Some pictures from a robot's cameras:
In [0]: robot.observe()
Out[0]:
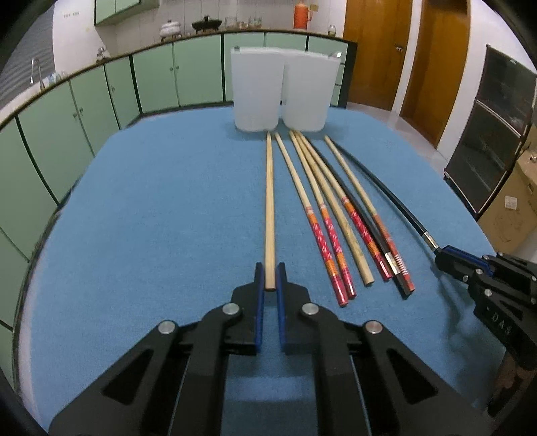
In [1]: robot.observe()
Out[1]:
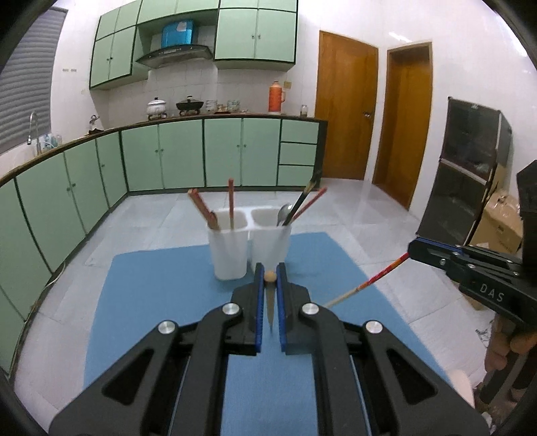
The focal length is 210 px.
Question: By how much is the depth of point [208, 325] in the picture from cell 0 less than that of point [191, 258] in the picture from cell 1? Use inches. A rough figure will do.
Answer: 15 inches

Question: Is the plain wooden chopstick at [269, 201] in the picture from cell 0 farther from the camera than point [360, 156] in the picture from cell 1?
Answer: no

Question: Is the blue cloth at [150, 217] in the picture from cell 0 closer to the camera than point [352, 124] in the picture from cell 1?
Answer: yes

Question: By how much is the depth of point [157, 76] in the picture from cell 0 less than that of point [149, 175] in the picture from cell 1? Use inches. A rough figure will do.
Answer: 19 inches

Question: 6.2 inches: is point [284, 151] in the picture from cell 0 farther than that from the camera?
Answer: yes

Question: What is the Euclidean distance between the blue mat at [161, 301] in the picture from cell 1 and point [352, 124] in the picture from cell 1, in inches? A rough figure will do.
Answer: 112 inches

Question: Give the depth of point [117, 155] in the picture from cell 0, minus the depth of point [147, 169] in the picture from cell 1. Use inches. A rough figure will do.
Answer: -62 inches

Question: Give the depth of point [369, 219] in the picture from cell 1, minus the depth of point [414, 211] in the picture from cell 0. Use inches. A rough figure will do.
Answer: 61 inches

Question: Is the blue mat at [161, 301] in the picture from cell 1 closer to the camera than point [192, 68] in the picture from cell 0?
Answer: yes

